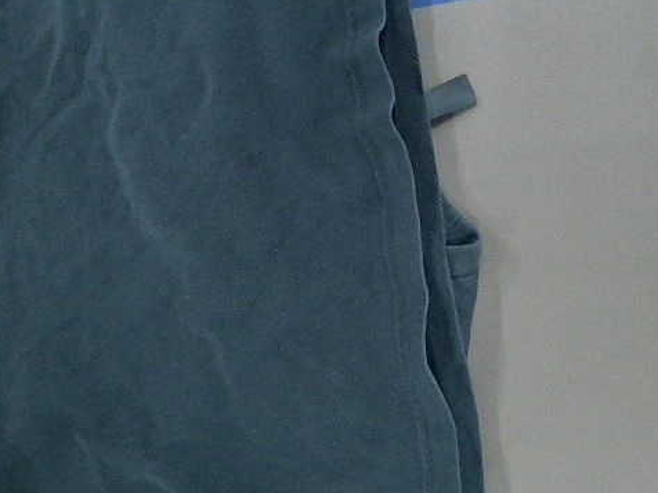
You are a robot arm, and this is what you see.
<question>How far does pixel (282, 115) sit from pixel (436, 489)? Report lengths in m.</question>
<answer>0.21 m.</answer>
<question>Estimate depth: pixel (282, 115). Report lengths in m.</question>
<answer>0.34 m.</answer>
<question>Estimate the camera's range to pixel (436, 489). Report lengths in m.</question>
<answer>0.32 m.</answer>
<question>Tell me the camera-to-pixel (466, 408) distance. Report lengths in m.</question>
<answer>0.31 m.</answer>
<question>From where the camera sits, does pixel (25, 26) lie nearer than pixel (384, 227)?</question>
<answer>No.</answer>
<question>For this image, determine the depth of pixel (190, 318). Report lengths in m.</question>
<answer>0.37 m.</answer>
